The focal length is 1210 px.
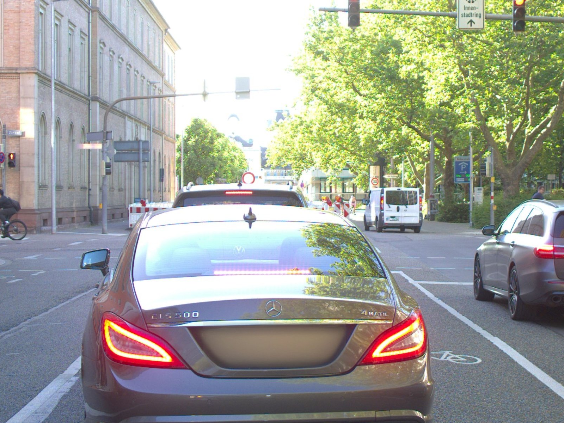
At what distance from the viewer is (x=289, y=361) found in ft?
18.9

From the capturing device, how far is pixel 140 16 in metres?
69.2

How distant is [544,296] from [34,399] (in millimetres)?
6793

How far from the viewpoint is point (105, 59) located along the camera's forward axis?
186ft

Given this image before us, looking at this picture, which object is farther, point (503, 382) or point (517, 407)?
point (503, 382)

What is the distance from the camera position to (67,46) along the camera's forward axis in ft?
163

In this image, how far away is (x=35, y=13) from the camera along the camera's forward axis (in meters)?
44.3

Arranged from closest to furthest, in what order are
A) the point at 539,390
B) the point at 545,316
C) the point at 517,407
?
the point at 517,407 → the point at 539,390 → the point at 545,316

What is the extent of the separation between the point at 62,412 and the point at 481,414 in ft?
9.69

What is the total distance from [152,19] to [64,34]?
29571mm

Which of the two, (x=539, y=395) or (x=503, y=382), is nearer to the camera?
(x=539, y=395)

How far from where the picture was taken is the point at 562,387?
9.62 metres

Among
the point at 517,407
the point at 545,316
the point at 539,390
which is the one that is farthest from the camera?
the point at 545,316

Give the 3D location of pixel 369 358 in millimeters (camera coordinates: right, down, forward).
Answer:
(415, 689, 5704)

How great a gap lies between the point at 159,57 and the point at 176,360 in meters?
72.3

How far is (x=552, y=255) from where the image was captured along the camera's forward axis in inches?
541

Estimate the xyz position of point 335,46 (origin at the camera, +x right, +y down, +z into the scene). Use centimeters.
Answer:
(320, -979, 7182)

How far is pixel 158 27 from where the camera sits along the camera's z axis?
77.1 meters

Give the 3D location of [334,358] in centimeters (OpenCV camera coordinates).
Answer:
(25, 70, 575)

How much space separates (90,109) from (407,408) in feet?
162

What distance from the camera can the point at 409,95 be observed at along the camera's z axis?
215ft

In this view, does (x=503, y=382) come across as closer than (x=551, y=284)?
Yes

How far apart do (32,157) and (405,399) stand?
39960 millimetres
